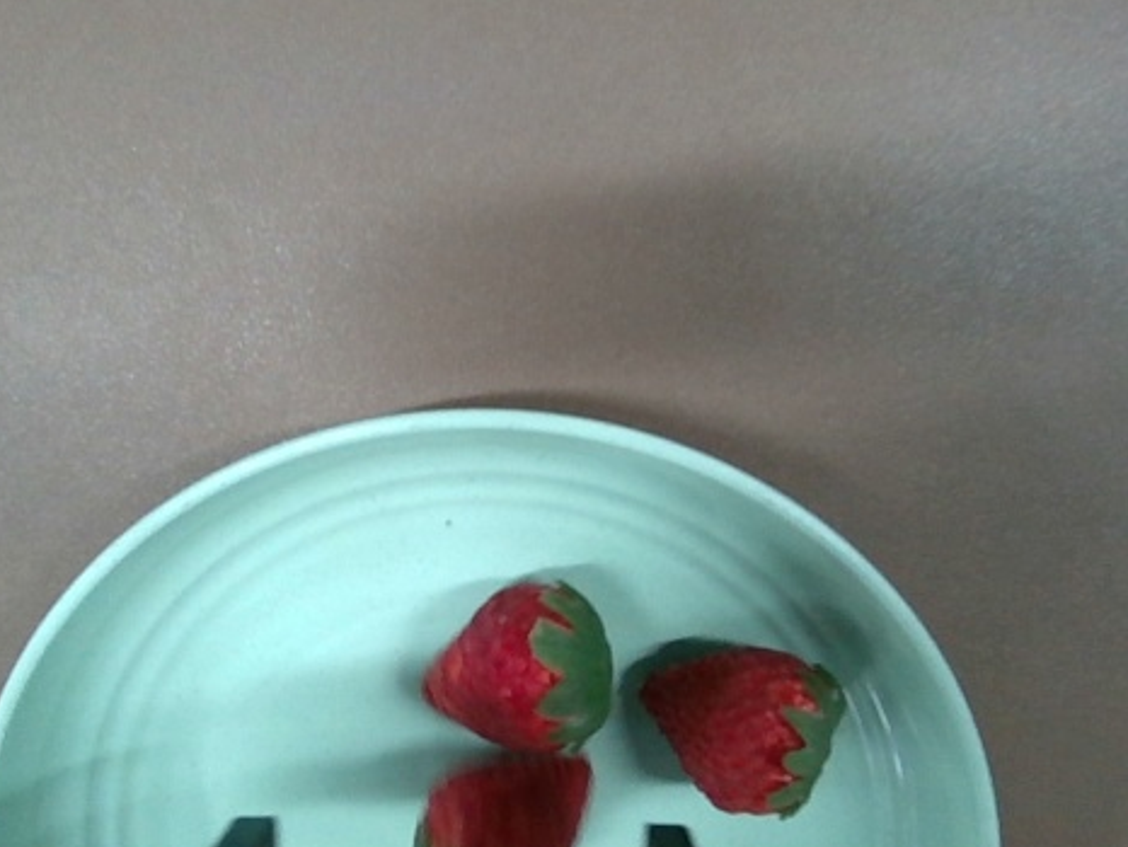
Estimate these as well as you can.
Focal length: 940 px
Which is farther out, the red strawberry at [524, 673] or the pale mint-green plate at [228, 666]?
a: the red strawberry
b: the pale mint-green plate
b: the pale mint-green plate
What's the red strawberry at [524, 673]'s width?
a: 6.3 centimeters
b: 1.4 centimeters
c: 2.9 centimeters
c: 2.9 centimeters
